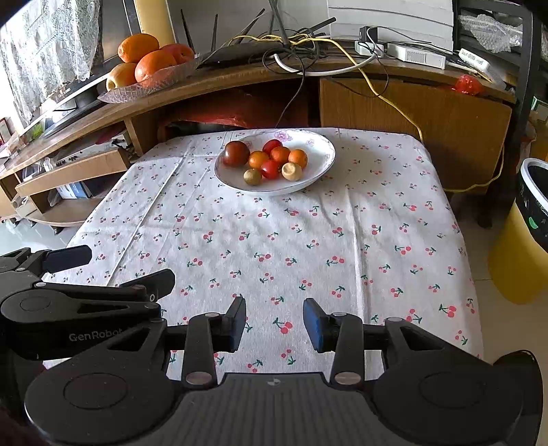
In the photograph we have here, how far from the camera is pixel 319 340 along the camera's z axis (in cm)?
9.5

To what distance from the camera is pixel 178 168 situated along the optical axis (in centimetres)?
44.3

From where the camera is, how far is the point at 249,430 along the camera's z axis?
40mm

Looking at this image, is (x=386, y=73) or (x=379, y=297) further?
(x=386, y=73)

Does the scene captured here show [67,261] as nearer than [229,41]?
Yes

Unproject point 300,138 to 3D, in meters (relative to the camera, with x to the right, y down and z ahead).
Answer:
(0.044, -0.180, 0.415)

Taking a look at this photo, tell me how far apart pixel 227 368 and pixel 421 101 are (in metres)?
0.522

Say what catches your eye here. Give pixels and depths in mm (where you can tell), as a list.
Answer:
- cherry-print tablecloth [291,240]: 295 mm
- black liner [532,202]
- dark red plum [236,153]: 371 mm
- white floral plate [319,172]

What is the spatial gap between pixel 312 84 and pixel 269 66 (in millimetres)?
272

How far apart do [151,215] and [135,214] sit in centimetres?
3.4

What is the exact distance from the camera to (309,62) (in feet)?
1.207

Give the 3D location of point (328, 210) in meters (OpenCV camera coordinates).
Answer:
(0.069, -0.040, 0.320)

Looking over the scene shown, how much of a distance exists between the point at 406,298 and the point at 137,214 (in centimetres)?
39.0

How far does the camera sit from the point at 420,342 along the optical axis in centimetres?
7.1

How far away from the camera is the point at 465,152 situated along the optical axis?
0.413 m

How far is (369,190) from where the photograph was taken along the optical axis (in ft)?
1.090

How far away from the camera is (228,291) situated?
259mm
